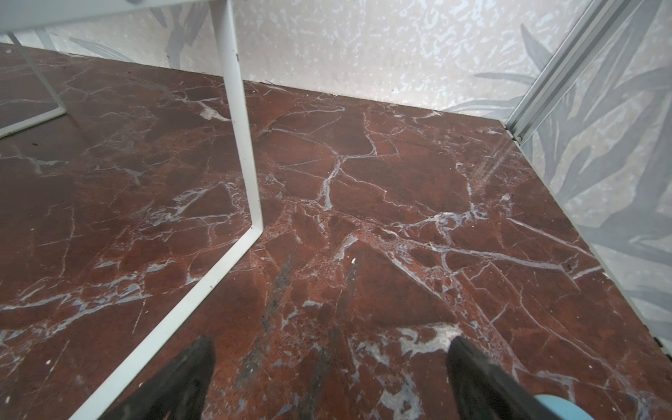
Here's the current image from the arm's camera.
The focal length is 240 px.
The surface at (327, 159) vs the surface at (120, 383), which is nearer the lens?
Answer: surface at (120, 383)
Tell me the distance from the camera to the surface at (264, 391). Measure in centimeters. No need to be exact. Digits only.
Answer: 14
Give me the direct distance from the surface at (327, 159) to the surface at (120, 383). Measure in centimeters. No need to be exact. Digits only.
Answer: 24
For this image, determine the depth of the surface at (177, 392). Measure in centimeters. No need to be exact. Digits only.
Answer: 7
Is the surface at (83, 61) or is the surface at (560, 298) the farther one from the camera?
Answer: surface at (83, 61)
Q: distance between the surface at (177, 392) and the surface at (370, 191)? Measure in centimeters. No need to be exact. Digits only.
Answer: 22
What depth would a depth sensor at the camera report for the surface at (370, 191)? Measure in centimeters. No need to be exact. Digits only.
Answer: 25
